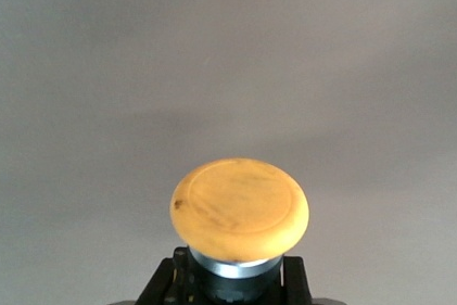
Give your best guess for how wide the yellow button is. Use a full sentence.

Measured across, the yellow button comes to 1.5 in.

